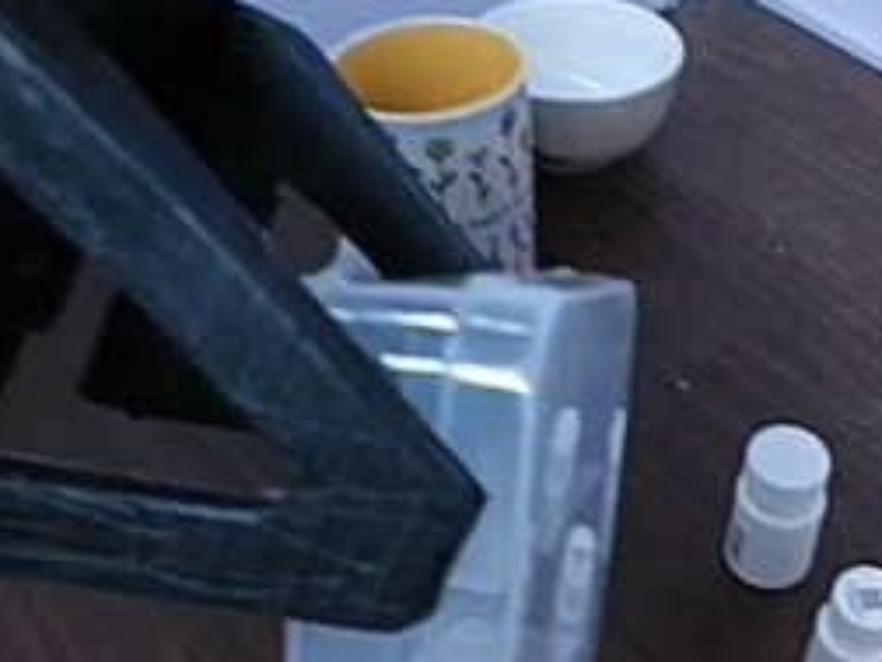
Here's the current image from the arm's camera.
Vertical direction in the photo, the cream mug to the labelled bottle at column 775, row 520: down.
If the robot picked up the cream mug, it would carry it to the labelled bottle by moving it to the right in the frame.
